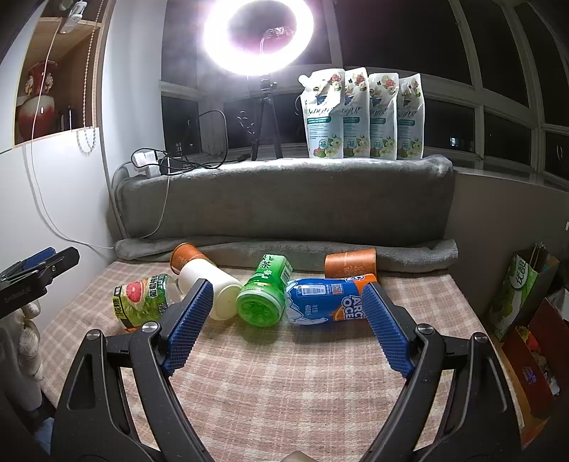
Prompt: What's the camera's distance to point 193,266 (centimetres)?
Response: 32.0

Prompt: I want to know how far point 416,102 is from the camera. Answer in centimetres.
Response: 38.9

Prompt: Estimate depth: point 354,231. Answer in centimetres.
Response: 41.0

